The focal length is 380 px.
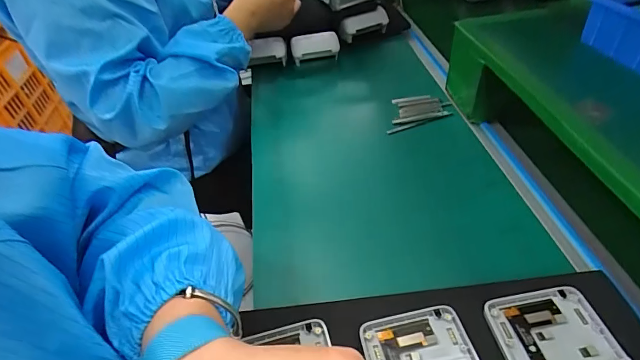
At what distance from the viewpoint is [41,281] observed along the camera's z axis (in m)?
0.174

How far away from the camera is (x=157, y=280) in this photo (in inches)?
8.03

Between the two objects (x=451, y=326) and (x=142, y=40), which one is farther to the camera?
(x=142, y=40)

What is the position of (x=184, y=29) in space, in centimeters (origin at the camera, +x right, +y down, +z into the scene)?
(-19.0, -21.1, 53.2)

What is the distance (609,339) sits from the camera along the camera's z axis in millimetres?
287

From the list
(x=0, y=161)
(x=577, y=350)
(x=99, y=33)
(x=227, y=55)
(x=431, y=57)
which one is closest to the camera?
(x=0, y=161)

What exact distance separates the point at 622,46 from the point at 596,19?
4.7cm

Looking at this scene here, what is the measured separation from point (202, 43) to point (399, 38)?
0.436 meters

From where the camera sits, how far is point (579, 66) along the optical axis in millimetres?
470

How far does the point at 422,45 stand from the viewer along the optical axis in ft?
2.693

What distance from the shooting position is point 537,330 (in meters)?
0.295

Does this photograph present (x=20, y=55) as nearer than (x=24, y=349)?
No

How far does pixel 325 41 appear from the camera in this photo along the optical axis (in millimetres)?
651

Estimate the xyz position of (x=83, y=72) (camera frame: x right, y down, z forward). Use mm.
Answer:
(-284, -129, 454)

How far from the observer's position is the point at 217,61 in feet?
1.690

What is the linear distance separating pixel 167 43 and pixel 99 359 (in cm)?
46.7

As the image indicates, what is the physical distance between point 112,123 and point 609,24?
0.599m

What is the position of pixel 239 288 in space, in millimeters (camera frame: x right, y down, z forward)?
(-59, 79, 275)

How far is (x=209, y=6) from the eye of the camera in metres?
0.667

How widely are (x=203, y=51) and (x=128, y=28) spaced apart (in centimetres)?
9.4

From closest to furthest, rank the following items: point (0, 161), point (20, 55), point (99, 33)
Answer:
point (0, 161) → point (99, 33) → point (20, 55)

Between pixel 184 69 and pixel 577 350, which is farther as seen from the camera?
pixel 184 69

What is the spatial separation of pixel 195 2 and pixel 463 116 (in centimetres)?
48.4
